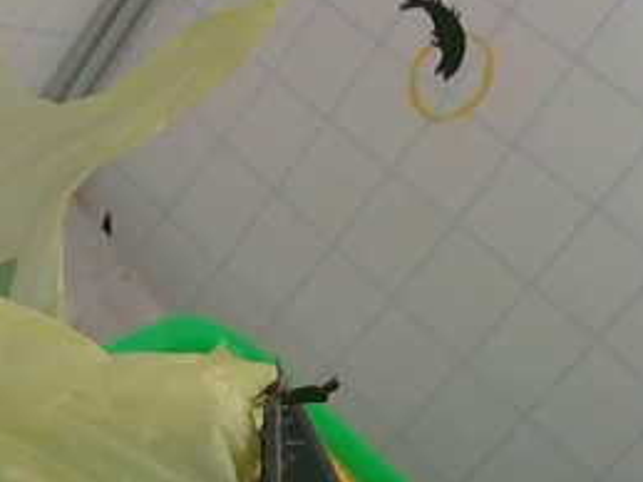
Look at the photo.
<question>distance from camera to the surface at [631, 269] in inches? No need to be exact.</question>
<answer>31</answer>
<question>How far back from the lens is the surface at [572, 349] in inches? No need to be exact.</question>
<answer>32</answer>
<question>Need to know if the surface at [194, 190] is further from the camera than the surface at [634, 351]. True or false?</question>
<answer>True.</answer>
